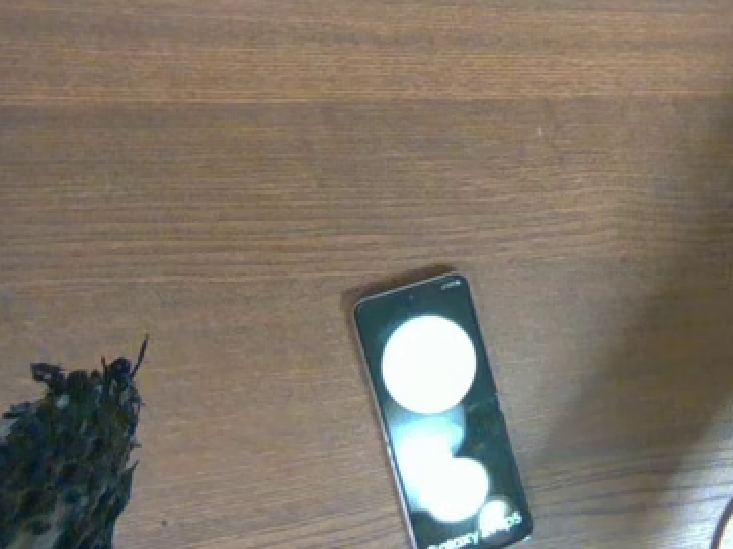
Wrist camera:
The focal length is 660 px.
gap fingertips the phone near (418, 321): 30.0 cm
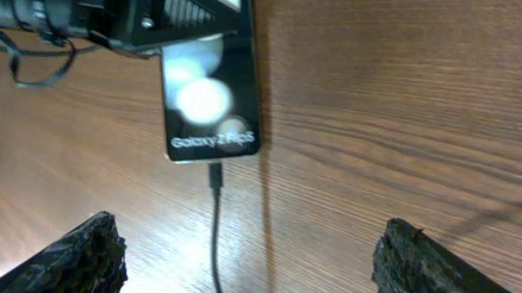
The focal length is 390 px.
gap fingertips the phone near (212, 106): 19.7 cm
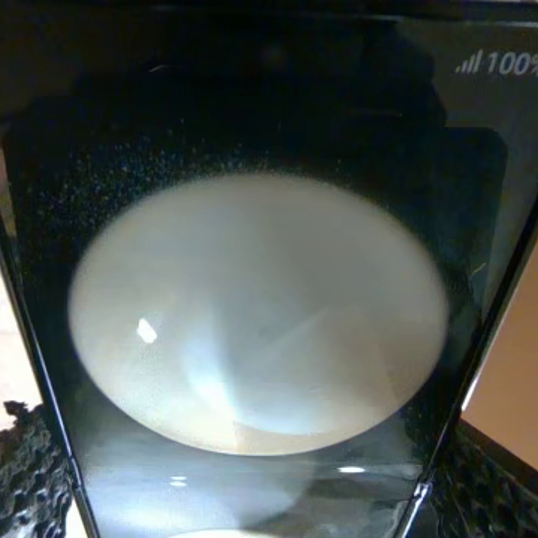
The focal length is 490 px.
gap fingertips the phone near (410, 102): 6.8 cm
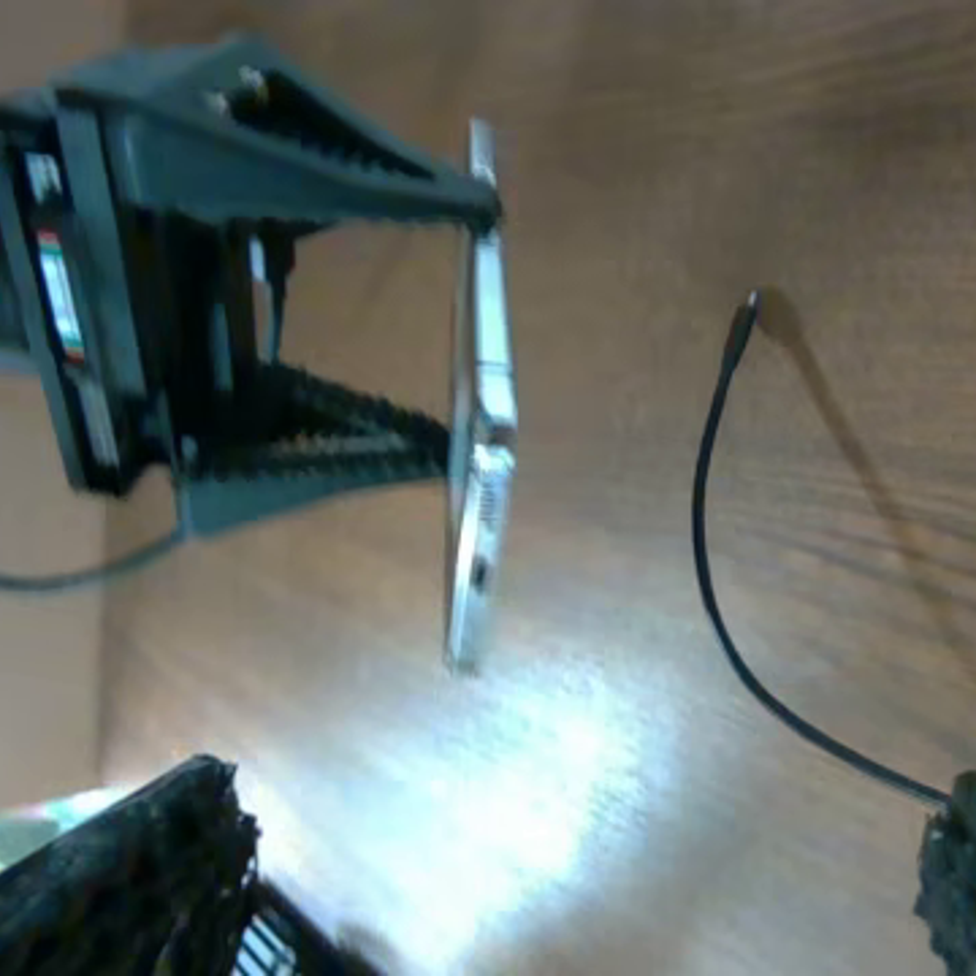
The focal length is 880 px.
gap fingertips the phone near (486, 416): 7.7 cm
